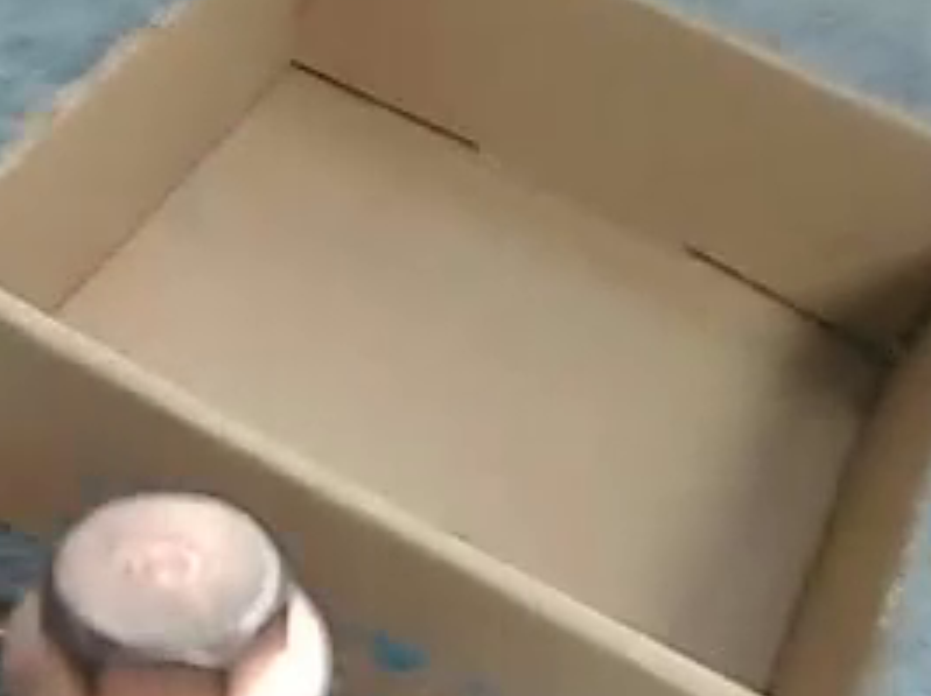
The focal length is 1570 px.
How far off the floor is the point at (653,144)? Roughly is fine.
Measured up from the floor, the point at (653,144) is at 1 inch.
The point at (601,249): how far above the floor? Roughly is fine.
Measured up from the floor, the point at (601,249) is at 0 inches.
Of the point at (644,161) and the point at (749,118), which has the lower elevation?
Of the point at (644,161) and the point at (749,118), the point at (644,161) is lower.
